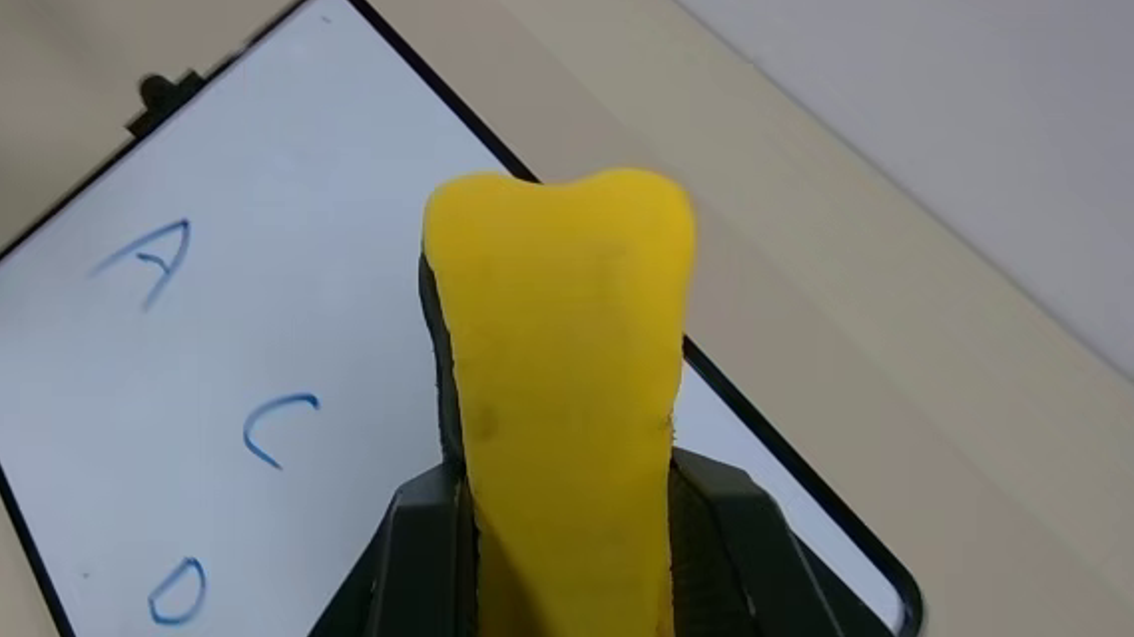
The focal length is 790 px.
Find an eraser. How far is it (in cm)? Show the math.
Location: (563, 454)
Edges: (447, 448), (672, 448)
Apparent size = 672 - 447 = 225 px
Physical size ~ 2.6 cm
Distance from the camera = focal length * physical size / apparent size = 790 * 2.6 / 225 = 9.1 cm
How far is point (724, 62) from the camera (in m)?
0.289
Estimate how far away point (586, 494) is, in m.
0.089
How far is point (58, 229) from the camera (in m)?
0.284
